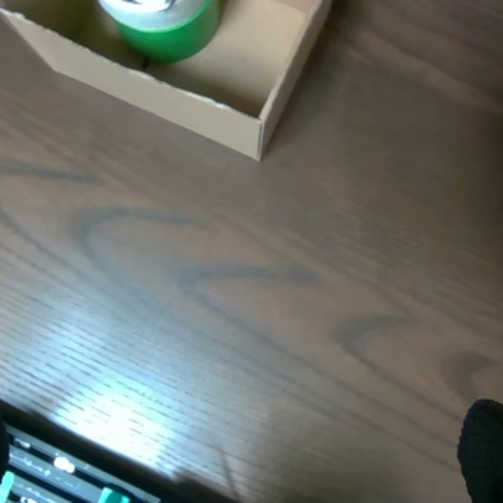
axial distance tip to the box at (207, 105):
25 centimetres.
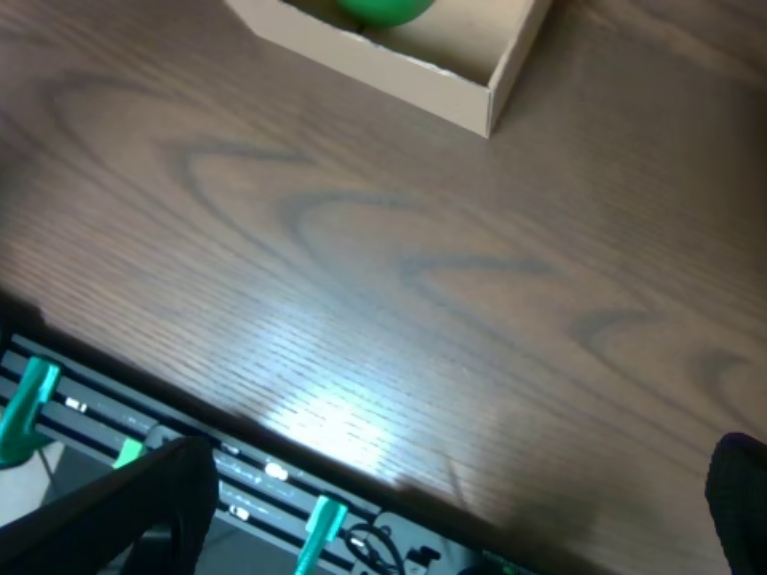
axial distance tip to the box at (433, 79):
25 centimetres.
